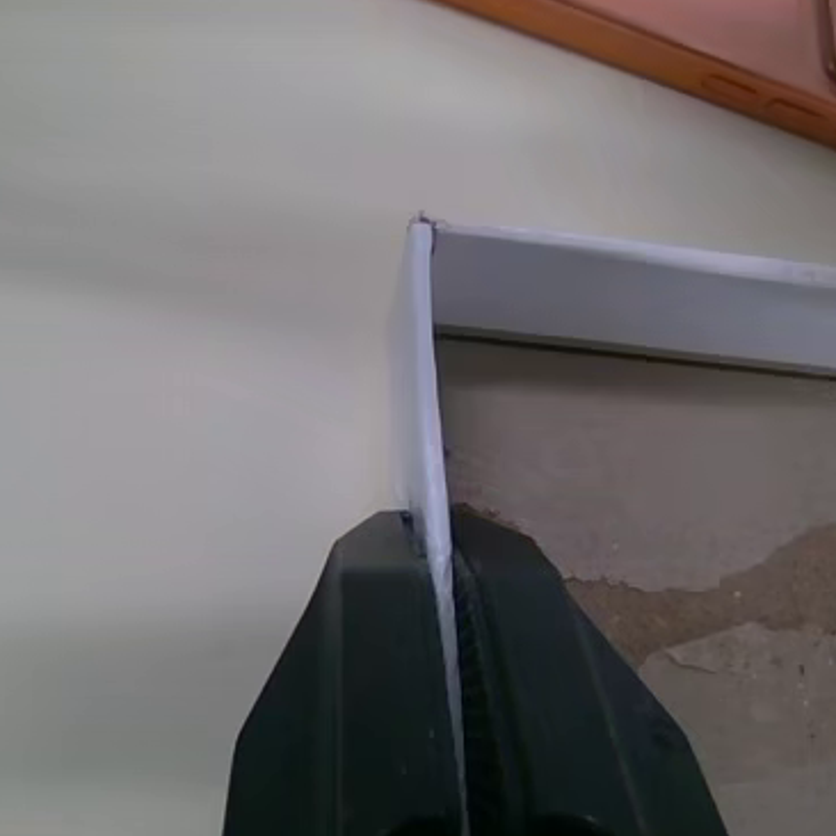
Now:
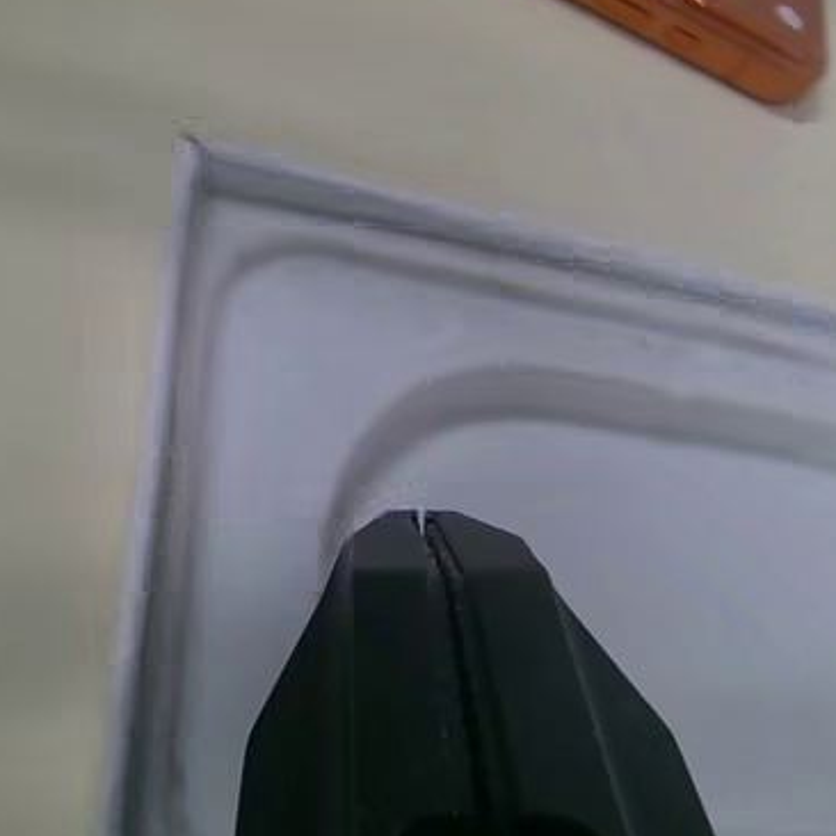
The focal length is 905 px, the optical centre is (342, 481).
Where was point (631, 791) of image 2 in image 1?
on the gripper
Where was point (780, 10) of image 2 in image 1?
out of view
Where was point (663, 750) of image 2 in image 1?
on the gripper
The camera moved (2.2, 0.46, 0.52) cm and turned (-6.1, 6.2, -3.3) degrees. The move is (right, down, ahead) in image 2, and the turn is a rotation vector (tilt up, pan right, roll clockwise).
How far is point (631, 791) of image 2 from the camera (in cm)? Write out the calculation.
Match in image 1: it moves with the camera, so can't triangulate
Estimated depth ≈ 6.0 cm
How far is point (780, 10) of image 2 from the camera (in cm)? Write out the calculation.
Match in image 1: out of view, so can't triangulate
Estimated depth ≈ 19.0 cm
